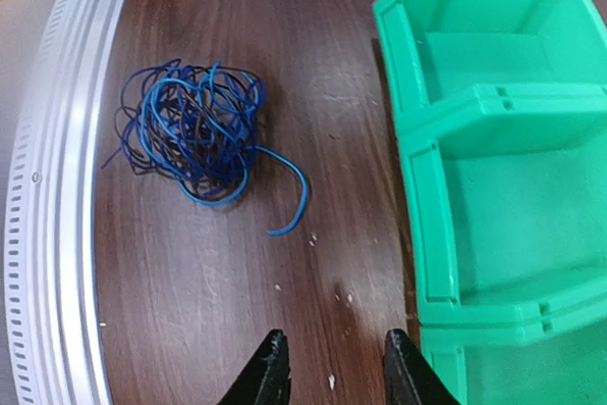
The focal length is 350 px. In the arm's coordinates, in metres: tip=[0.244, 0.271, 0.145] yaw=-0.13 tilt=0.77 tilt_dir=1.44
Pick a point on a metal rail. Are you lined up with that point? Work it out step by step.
Metal rail: at (56, 174)
Where the gripper would land if it went straight down: (336, 313)
Gap right in the image ~ -0.259 m
Gap up in the image ~ 0.100 m
Image right, in the arm's axes = (cos(yaw), sin(yaw)) = (cos(-0.13), sin(-0.13)) = (0.992, -0.130)
Image up, in the arm's axes = (-sin(yaw), cos(yaw)) = (0.130, 0.992)
Move = gap right * image right + gap up * image up = -0.259 * (0.992, -0.130) + 0.100 * (0.130, 0.992) = (-0.244, 0.133) m
New position = tip + move = (0.244, 0.271) + (-0.244, 0.133) = (0.000, 0.404) m
Length of the move = sqrt((-0.244)**2 + 0.133**2) = 0.278 m
Lined up (within 0.02 m)? 0.278 >= 0.02, so no
